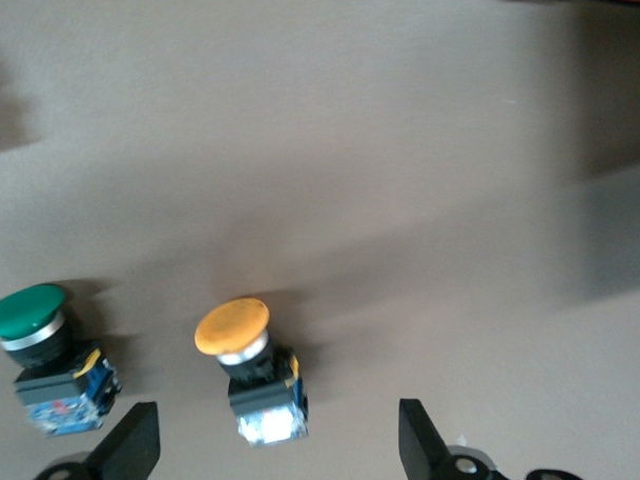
Which way do you tap the yellow-capped button at (x=236, y=323), right or left in this view, to close the gap between it and the green button at (x=20, y=314)? left
After flipping this image so top swaps with bottom, is the green button at (x=20, y=314) on the right or left? left
